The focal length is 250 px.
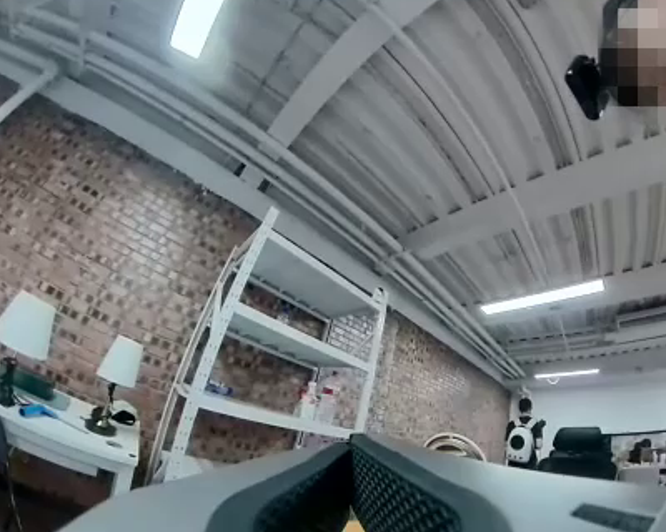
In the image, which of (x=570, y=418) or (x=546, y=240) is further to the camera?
(x=570, y=418)

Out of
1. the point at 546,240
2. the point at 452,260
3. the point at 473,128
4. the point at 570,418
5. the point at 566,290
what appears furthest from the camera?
the point at 570,418

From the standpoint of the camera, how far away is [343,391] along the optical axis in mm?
1962

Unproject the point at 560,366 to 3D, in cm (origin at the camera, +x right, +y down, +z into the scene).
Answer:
(444.2, 177.1, 354.1)

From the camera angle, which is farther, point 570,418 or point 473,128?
point 570,418

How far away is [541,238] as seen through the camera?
2031 millimetres

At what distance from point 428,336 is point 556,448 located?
2044 mm

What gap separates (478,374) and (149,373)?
4.587m

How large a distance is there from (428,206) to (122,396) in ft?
8.755

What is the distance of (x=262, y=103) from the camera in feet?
5.889

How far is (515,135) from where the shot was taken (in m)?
1.459

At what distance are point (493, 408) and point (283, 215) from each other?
5.043 metres

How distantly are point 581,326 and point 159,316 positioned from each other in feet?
17.127

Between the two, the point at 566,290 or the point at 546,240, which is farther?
the point at 546,240

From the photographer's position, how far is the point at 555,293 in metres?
1.716

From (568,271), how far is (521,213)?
1.560m

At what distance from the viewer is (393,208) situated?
236.9 cm

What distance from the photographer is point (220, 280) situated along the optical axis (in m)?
1.595

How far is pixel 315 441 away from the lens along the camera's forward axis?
5.398 feet

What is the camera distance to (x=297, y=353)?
156.7 cm

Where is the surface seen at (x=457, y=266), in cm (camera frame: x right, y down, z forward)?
(143.4, -2.6, 274.9)

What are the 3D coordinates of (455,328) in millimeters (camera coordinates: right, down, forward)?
(1666, 809, 3108)

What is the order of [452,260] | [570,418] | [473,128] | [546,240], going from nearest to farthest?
[473,128] < [546,240] < [452,260] < [570,418]
